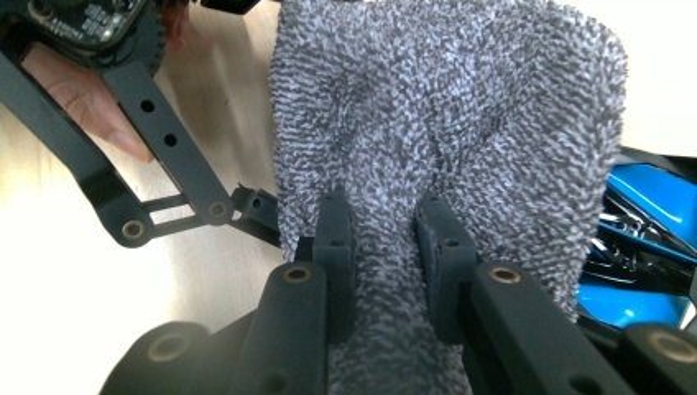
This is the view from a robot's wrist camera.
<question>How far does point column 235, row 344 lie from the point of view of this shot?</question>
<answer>about 5.9 cm</answer>
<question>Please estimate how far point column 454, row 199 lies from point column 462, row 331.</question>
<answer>about 3.6 cm</answer>
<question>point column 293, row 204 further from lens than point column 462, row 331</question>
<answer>yes</answer>
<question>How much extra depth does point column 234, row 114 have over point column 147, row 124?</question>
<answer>about 6.9 cm</answer>
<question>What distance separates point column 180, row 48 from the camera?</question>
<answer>about 16.2 cm</answer>
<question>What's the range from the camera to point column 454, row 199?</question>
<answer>about 9.6 cm</answer>
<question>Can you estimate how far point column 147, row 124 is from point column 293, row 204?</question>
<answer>about 4.3 cm</answer>
